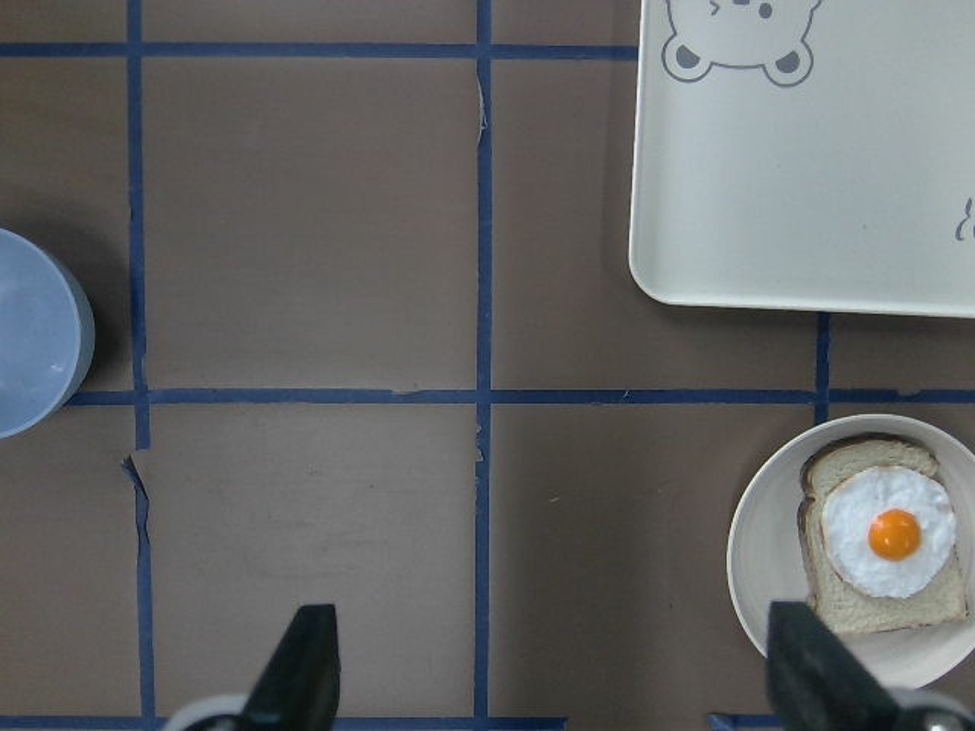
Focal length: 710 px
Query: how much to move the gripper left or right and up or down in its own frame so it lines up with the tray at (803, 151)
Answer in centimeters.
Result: 20.1 right, 16.9 up
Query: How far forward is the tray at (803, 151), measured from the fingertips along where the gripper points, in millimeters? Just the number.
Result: 351
